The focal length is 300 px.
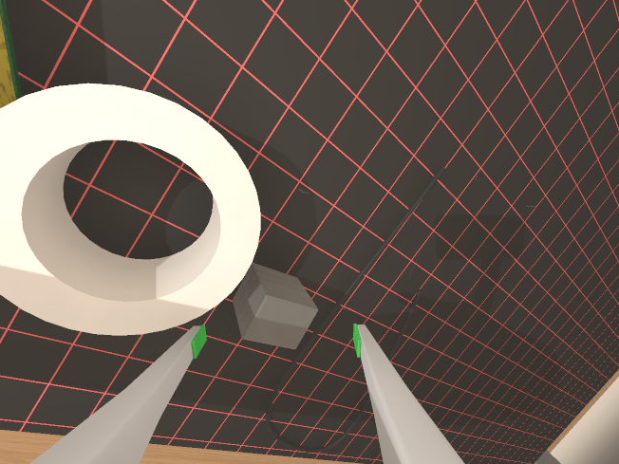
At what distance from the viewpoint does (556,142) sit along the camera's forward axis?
28.6 cm

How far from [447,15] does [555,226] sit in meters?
0.264

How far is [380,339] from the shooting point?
297 millimetres

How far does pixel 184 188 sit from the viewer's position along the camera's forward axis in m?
0.183

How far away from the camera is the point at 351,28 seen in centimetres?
18.5

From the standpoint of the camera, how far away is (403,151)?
229mm

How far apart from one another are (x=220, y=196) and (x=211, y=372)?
0.534 feet

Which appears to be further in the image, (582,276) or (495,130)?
(582,276)

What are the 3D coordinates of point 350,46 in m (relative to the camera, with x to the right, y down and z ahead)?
(0.025, -0.114, 0.189)

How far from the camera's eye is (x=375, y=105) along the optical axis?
0.683 feet

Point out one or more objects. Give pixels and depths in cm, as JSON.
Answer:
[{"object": "block", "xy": [272, 307], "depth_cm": 18.1}]

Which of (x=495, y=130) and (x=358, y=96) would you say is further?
(x=495, y=130)

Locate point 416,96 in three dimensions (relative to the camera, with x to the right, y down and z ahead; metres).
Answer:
(0.076, -0.096, 0.217)

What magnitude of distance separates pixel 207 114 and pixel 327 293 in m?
0.159

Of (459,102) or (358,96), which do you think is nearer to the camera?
(358,96)

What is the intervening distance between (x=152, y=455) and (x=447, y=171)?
1.574 m

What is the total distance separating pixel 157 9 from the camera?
15.1 cm

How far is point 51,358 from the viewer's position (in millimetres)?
190
